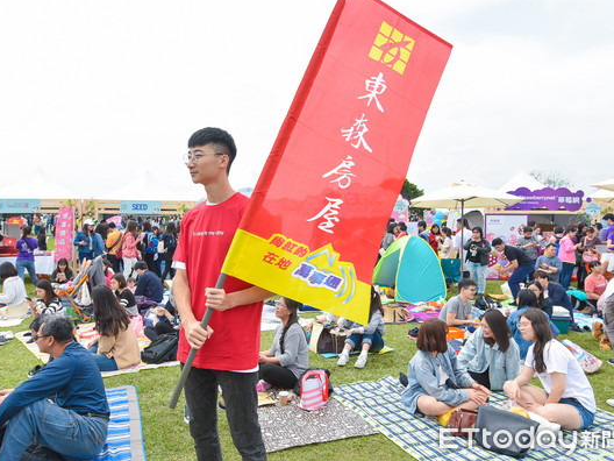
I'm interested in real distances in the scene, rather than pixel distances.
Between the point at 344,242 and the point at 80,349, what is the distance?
239cm

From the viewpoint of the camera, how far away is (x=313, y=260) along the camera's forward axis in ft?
6.38

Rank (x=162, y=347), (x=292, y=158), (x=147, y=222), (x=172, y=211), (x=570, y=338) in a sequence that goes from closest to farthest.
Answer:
(x=292, y=158)
(x=162, y=347)
(x=570, y=338)
(x=147, y=222)
(x=172, y=211)

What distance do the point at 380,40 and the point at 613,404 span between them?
4.69 m

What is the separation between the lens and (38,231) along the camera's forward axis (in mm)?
14564

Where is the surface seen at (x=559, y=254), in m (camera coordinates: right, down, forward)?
(5.93, 0.56, 10.52)

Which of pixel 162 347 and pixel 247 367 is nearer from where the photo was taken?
pixel 247 367

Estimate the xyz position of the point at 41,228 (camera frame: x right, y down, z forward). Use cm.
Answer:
(-868, -6, 1445)

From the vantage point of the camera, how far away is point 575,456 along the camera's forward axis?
366 cm

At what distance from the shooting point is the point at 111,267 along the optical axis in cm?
1060

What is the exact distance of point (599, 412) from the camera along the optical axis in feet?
14.8

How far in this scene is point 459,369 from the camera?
4493 millimetres

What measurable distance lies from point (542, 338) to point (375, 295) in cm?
280

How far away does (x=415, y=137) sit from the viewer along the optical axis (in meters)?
2.07

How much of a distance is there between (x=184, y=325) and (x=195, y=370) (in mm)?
288

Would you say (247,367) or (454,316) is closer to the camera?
(247,367)

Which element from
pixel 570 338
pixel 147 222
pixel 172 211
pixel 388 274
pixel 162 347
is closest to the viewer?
pixel 162 347

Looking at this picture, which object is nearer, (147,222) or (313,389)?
(313,389)

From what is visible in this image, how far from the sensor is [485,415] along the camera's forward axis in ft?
12.6

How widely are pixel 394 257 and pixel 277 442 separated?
6735 mm

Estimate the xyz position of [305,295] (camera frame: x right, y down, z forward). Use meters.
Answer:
(-0.01, 0.28, 1.92)

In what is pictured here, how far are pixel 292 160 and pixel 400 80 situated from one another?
25.0 inches

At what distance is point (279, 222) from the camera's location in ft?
6.32
